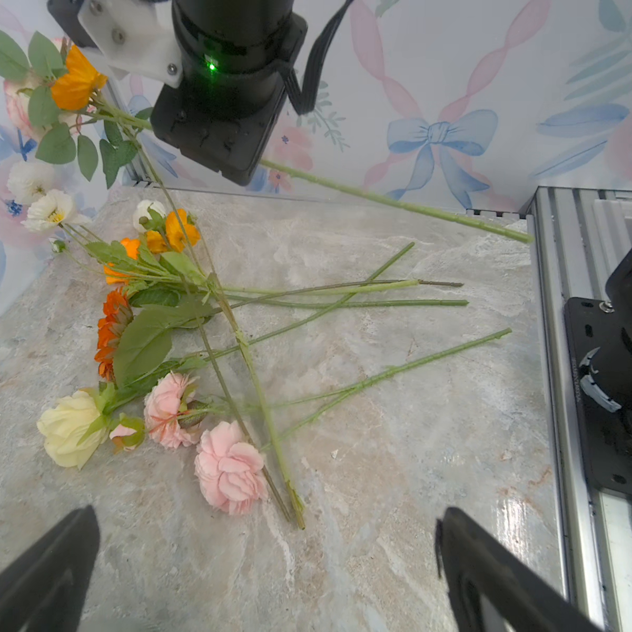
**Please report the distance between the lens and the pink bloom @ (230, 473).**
30.1 cm.

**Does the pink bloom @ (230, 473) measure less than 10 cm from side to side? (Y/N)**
Y.

